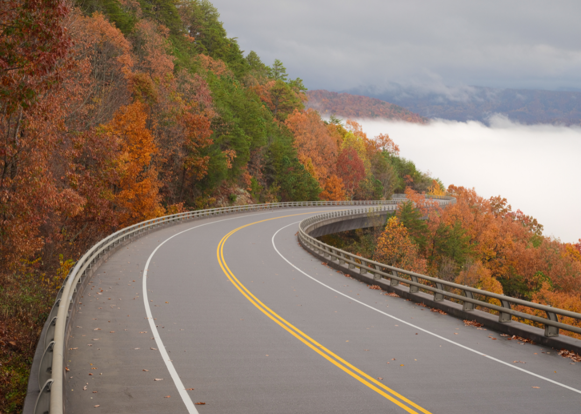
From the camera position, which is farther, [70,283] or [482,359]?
[70,283]

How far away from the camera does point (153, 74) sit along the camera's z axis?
4812 centimetres

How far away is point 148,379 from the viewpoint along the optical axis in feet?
25.7

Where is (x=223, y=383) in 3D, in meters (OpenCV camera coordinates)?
(-1.10, 2.90, 7.75)

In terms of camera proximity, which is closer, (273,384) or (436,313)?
(273,384)

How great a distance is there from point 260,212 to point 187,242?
2846 centimetres

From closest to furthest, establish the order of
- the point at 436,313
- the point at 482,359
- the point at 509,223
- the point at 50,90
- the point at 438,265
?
the point at 482,359
the point at 436,313
the point at 50,90
the point at 438,265
the point at 509,223

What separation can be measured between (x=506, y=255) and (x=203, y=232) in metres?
50.7

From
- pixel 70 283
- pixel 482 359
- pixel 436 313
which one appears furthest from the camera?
pixel 436 313

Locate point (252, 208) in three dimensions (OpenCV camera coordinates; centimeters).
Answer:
(-491, 17, 6019)

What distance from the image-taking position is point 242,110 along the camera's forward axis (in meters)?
64.9

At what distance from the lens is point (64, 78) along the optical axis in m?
13.5

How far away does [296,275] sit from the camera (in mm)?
20891

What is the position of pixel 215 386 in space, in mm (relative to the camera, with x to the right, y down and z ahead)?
(-1199, 2895, 7582)

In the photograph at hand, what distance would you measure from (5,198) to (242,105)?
4976 centimetres

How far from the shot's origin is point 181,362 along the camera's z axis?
8750mm

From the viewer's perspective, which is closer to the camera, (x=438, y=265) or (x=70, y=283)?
(x=70, y=283)

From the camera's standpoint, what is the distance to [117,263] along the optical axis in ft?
70.7

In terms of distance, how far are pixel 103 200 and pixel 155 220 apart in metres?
4.83

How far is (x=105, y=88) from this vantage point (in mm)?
39281

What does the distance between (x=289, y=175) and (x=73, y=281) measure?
6270 centimetres

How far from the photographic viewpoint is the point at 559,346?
33.8 ft

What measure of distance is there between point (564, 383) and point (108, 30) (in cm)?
4349
